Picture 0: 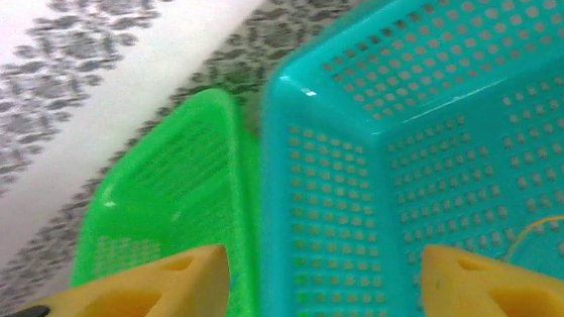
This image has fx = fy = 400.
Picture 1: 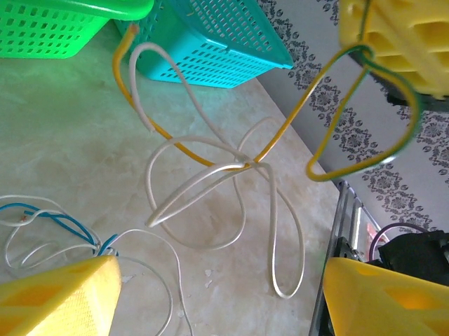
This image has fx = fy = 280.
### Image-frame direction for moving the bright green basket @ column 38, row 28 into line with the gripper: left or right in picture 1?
right

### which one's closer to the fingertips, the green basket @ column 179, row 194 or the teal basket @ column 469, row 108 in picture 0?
the teal basket

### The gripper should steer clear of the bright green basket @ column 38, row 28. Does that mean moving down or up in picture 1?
down

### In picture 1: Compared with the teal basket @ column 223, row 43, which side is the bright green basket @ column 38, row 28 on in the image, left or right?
left

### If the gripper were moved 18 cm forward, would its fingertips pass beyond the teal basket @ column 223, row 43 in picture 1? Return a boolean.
false

